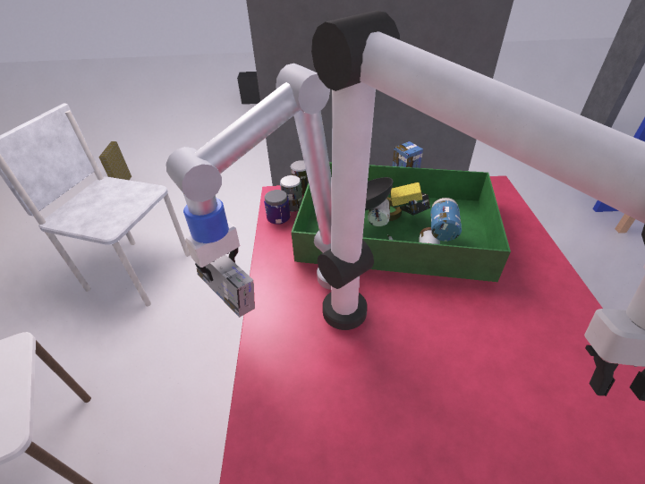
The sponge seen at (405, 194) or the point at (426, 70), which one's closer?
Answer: The point at (426, 70) is closer.
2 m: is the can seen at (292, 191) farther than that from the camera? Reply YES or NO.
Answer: NO
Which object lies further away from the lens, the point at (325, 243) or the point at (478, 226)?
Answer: That's the point at (478, 226).
